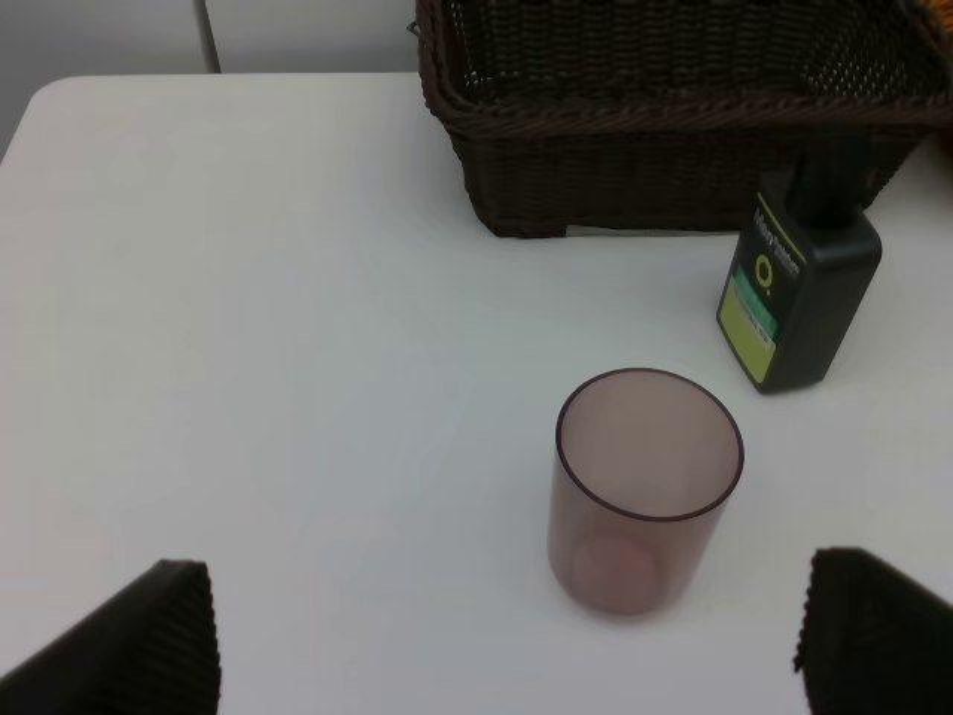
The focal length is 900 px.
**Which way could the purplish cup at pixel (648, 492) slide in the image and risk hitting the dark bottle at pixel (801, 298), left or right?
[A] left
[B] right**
B

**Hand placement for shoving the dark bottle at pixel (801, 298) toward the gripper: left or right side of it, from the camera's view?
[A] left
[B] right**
B

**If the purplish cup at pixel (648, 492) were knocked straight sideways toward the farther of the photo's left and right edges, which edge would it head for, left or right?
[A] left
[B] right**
A

